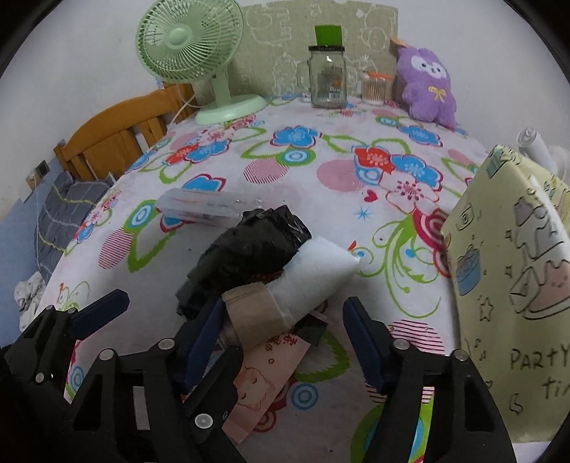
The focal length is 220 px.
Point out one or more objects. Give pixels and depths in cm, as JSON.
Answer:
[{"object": "beige rolled cloth", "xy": [251, 315], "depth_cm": 10.6}]

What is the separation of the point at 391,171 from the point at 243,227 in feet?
0.602

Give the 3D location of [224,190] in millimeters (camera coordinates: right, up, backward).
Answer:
(-63, 59, -226)

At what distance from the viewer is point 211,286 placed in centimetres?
12.2

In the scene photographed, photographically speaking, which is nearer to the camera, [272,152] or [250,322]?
[250,322]

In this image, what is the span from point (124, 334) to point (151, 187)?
20.9 centimetres

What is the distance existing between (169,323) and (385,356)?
140 millimetres

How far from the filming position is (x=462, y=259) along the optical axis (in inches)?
4.39

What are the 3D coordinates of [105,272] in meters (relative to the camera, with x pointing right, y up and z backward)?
(-0.187, -0.029, -0.174)

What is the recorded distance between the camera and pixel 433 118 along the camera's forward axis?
0.320m

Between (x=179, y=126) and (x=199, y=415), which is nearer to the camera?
(x=199, y=415)

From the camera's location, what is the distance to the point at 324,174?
22.5 cm

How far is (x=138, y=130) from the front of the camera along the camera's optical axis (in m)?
0.577

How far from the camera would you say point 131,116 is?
1.672 feet

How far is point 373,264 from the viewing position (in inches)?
5.92

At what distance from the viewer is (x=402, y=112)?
0.367 m

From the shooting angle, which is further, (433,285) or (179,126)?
(179,126)

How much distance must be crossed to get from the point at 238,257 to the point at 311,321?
0.187ft
